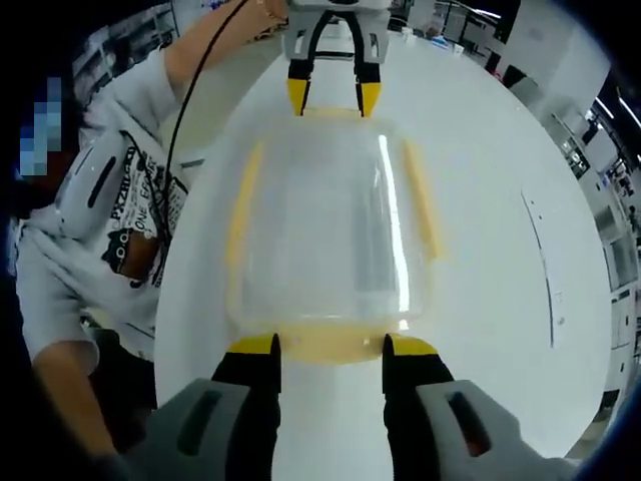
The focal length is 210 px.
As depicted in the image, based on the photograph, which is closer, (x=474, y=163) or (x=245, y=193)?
(x=245, y=193)

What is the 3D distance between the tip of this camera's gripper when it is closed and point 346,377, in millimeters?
70

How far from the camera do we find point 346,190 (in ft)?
0.772

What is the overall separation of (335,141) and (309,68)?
0.123 meters

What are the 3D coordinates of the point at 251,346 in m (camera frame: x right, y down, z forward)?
(-0.038, 0.049, 0.087)

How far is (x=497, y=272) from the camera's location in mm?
204

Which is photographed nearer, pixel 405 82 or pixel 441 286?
pixel 441 286

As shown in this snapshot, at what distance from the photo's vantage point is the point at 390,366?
0.076 m

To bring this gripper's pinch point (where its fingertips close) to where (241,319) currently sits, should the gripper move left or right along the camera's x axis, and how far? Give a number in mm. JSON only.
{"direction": "left", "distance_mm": 95}

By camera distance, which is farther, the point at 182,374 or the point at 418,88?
the point at 418,88

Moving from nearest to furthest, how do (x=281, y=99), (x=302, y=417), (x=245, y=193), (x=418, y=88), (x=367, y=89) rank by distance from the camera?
(x=302, y=417)
(x=367, y=89)
(x=245, y=193)
(x=281, y=99)
(x=418, y=88)

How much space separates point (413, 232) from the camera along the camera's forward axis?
0.219m

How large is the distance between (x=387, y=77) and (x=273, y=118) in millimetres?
328

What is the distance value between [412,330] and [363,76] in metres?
0.250

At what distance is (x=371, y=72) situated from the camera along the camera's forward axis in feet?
0.507

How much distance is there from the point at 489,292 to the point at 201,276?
32.2 centimetres

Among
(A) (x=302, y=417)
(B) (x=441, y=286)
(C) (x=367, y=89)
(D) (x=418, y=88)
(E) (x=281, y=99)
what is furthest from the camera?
(D) (x=418, y=88)

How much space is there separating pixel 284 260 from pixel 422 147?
0.257 meters

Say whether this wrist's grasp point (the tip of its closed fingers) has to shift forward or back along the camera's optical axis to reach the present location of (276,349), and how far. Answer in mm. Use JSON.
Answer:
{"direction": "back", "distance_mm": 39}

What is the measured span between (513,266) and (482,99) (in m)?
0.594

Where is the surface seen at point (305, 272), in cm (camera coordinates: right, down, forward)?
(-2.5, 2.6, 19.5)

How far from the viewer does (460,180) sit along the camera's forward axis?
0.845 ft

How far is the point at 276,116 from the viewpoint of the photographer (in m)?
0.296

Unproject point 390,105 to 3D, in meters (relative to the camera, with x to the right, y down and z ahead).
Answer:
(0.109, -0.260, 0.326)

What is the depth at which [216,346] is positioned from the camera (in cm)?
16.3

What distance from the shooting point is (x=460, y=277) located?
200 millimetres

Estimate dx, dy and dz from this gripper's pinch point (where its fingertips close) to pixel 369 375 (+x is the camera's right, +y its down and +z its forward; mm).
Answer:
(22, 62, 33)
